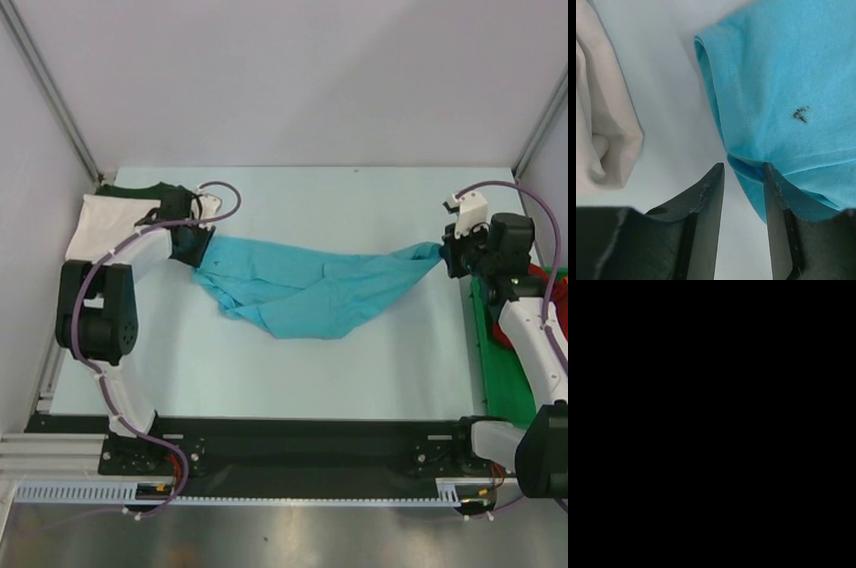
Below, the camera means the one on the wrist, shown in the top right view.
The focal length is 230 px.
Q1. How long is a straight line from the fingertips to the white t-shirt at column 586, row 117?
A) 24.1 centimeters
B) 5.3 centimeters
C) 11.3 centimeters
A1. C)

